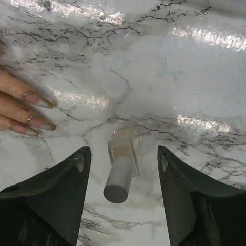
Query: From where the camera sits, does the marble @ [196, 76] lie nearer than the unheld white-capped polish bottle @ [119, 179]? (yes/no)
Result: no
Query: Can you estimate how far the unheld white-capped polish bottle @ [119, 179] is from the marble @ [196, 76] in inches? Reply in plain English.
Result: Roughly 3.9 inches in a straight line.
Query: Next: the spot at [155, 200] or the spot at [137, 55], which is closer to the camera? Reply in plain English.
Result: The spot at [137, 55] sits closer.
Query: Estimate the camera's range to the spot at [175, 175]. In inches, please. Reply in plain English.
Result: It's about 3.5 inches away.
Query: Please tell me the depth of the spot at [161, 123] as seen from the camera. In inches, please. Reply in plain English.
Result: The spot at [161, 123] sits about 6.9 inches away.
Query: How far off is the spot at [7, 80] from whoever took this picture in inches? Reply in plain English.
Result: Close to 6.3 inches.
Query: How far back from the lens is the spot at [60, 203] in inches? Reply in plain English.
Result: 3.5 inches, roughly.
Query: How far into the scene is the spot at [144, 208], counting from the camera in inches? Reply in plain English.
Result: Maybe 8.4 inches.
